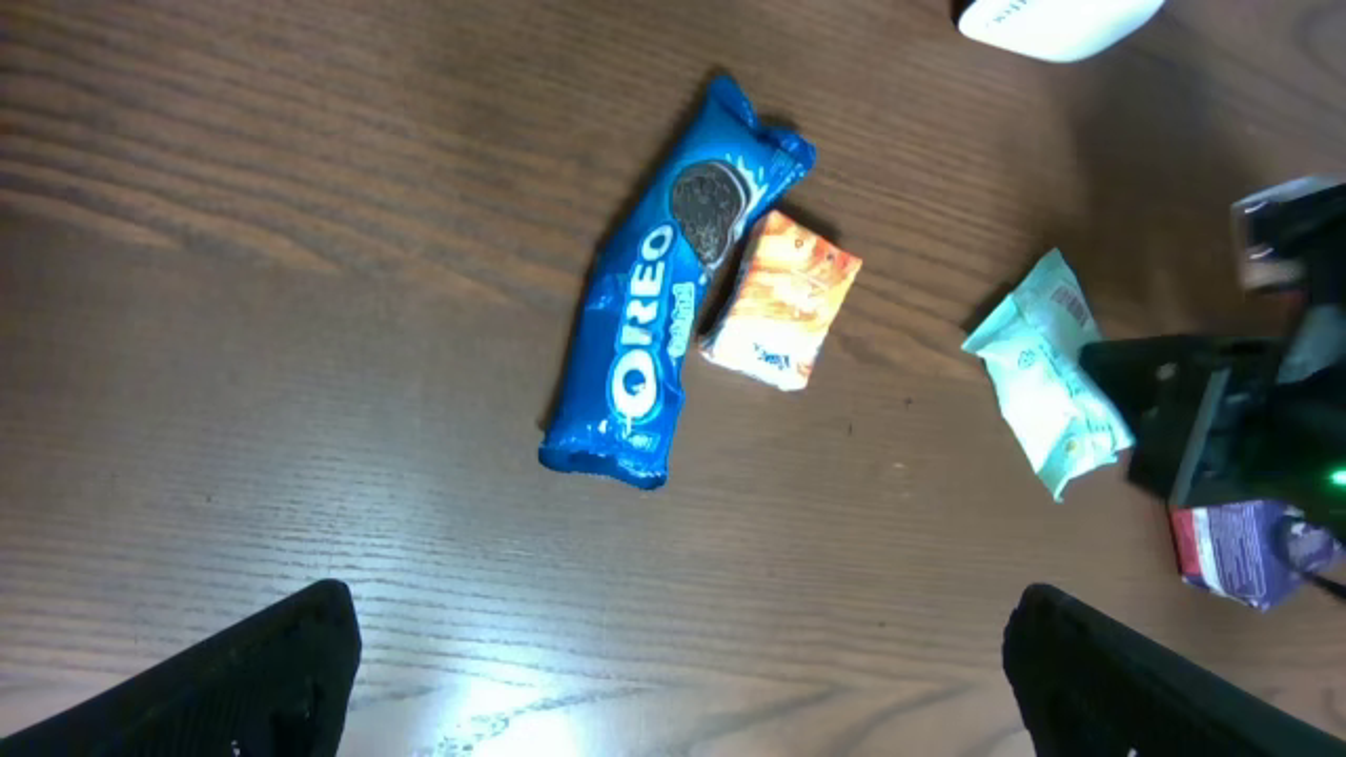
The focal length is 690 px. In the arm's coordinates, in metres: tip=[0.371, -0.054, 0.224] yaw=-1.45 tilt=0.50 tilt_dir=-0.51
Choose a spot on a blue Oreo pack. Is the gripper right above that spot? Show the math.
Blue Oreo pack: at (741, 160)
Going straight down, the gripper lands at: (521, 424)
Gap right in the picture ≈ 0.093 m
Gap up in the picture ≈ 0.121 m
Picture right, in the arm's axes = (cos(yaw), sin(yaw)) = (cos(-1.45), sin(-1.45)) = (0.121, -0.993)
Picture up, in the arm's axes = (-sin(yaw), cos(yaw)) = (0.993, 0.121)
Move = gap right · picture right + gap up · picture up = 0.093 · (0.121, -0.993) + 0.121 · (0.993, 0.121) = (0.131, -0.078) m
Target = tip + move = (0.371, -0.054) + (0.131, -0.078) = (0.502, -0.132) m
Distance to move = √(0.131² + (-0.078)²) = 0.152 m
Lined up (within 0.02 m)? 0.152 ≥ 0.02, so no
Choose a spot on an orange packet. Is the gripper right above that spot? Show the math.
Orange packet: at (796, 276)
Going straight down, the gripper lands at: (521, 424)
Gap right in the picture ≈ 0.120 m
Gap up in the picture ≈ 0.070 m
Picture right, in the arm's axes = (cos(yaw), sin(yaw)) = (cos(-1.45), sin(-1.45)) = (0.121, -0.993)
Picture up, in the arm's axes = (-sin(yaw), cos(yaw)) = (0.993, 0.121)
Move = gap right · picture right + gap up · picture up = 0.120 · (0.121, -0.993) + 0.070 · (0.993, 0.121) = (0.084, -0.111) m
Target = tip + move = (0.371, -0.054) + (0.084, -0.111) = (0.455, -0.165) m
Distance to move = √(0.084² + (-0.111)²) = 0.139 m
Lined up (within 0.02 m)? 0.139 ≥ 0.02, so no
